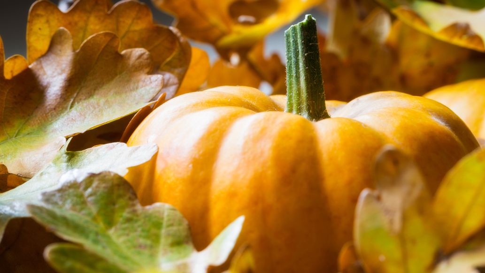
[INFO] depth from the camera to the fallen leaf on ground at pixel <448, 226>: 183 millimetres
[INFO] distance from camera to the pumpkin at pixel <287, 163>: 223 millimetres
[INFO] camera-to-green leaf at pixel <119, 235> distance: 201 millimetres
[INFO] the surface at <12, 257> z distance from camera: 233 millimetres
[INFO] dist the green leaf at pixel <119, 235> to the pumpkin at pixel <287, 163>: 50 millimetres
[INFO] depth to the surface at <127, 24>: 282 millimetres
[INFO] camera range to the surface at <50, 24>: 277 millimetres
